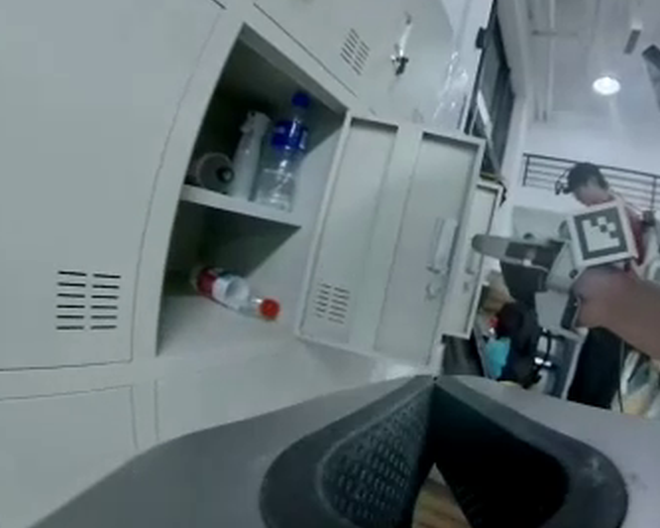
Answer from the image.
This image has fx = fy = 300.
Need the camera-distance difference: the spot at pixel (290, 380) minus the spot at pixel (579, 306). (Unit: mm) Roughly 335 mm farther from the camera.
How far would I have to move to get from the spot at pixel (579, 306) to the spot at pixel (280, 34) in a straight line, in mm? 537 mm or so.
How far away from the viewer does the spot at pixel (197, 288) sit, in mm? Estimated at 701 mm.
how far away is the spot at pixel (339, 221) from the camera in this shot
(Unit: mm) 567 mm.
